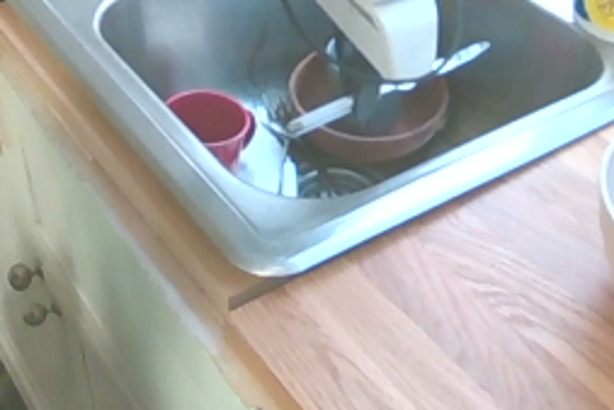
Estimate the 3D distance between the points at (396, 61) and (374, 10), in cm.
4.5
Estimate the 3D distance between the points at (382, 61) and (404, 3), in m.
0.055
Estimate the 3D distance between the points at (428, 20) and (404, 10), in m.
0.022
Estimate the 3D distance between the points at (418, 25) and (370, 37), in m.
0.051
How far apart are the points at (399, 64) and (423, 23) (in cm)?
3.7
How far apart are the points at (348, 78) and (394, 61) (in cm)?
13.7
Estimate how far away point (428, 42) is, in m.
0.744
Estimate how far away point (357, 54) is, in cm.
82.9
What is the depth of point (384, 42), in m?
0.732
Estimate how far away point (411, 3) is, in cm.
73.1
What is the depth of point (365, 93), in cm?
86.9
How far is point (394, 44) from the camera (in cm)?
73.3
